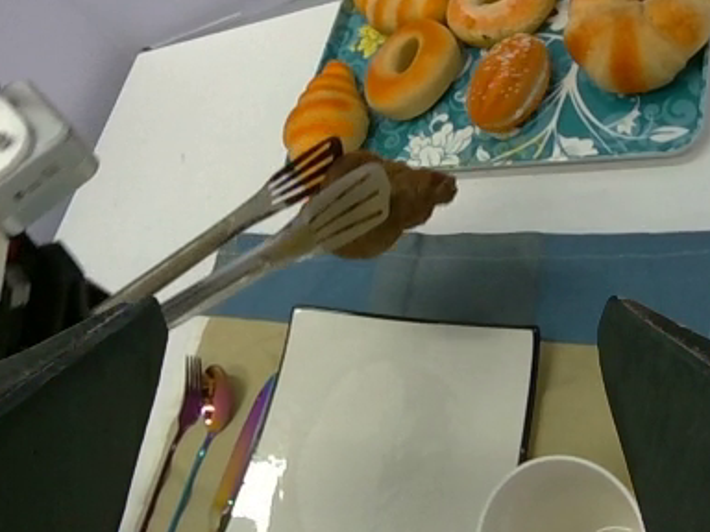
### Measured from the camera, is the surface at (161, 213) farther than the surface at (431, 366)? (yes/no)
yes

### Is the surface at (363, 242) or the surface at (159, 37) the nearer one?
the surface at (363, 242)

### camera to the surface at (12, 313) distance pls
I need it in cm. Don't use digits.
twenty-eight centimetres

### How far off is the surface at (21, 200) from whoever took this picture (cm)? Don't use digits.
twenty-five centimetres

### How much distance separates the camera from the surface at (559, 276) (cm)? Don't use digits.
fifty centimetres

